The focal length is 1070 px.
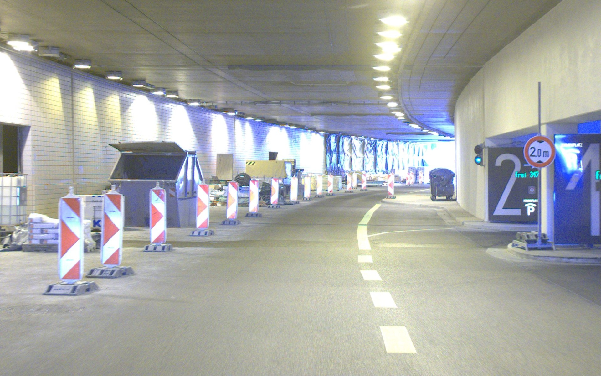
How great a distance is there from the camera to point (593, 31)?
16.7 meters

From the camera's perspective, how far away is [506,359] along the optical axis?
8.87m

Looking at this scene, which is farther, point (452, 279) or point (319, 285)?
point (452, 279)

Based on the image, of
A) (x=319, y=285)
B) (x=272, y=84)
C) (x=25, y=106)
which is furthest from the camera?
(x=272, y=84)

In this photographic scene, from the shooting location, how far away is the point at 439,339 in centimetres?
988

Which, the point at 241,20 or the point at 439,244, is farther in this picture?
the point at 439,244

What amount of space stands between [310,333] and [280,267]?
22.0 feet

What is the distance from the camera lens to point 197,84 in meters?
37.7

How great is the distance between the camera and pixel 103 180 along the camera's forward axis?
1303 inches

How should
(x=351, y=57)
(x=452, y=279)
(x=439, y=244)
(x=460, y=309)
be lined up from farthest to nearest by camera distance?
(x=351, y=57) > (x=439, y=244) > (x=452, y=279) > (x=460, y=309)

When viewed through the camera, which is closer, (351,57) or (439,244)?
(439,244)

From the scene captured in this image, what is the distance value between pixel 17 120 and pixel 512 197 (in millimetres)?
13209

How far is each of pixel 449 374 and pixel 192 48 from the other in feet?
62.1

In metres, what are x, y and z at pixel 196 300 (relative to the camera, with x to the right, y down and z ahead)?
(-1.19, 1.35, 12.46)

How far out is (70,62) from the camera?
29815 millimetres

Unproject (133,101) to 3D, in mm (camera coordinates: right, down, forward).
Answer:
(-5691, -2844, 36978)

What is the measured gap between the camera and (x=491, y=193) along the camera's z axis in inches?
1213

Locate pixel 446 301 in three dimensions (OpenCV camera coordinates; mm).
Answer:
(1764, 1390, 12821)

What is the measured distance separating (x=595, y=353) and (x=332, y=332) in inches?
95.0

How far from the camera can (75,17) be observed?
20863 mm

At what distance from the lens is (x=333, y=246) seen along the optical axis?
843 inches

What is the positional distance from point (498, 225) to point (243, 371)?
69.2 feet

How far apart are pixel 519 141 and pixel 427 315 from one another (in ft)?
61.8
